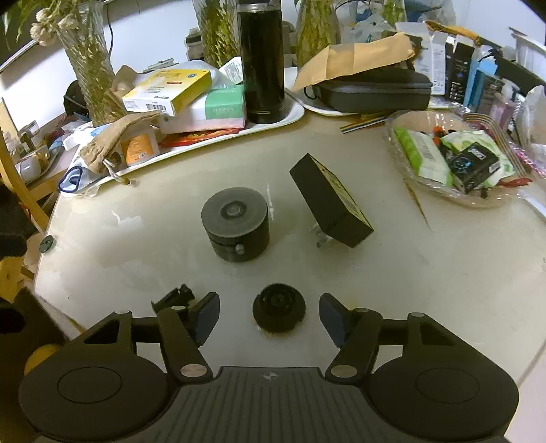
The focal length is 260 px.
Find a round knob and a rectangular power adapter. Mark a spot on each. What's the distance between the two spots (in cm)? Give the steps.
Round knob: at (279, 312), depth ~ 18.3 cm
Rectangular power adapter: at (329, 204), depth ~ 20.2 cm
Offset in the image plane ~ 9.1 cm
Depth offset = 20.2 - 18.3 = 1.9 cm
Total distance = sqrt(offset in the image plane**2 + depth offset**2) = sqrt(9.1**2 + 1.9**2) = 9.3 cm
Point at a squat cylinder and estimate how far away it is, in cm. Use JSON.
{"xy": [235, 225], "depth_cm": 21.1}
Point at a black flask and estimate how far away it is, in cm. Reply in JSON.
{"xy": [261, 58], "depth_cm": 30.4}
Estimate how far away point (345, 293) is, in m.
0.209
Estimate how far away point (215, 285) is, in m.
0.224
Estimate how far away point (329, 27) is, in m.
0.405
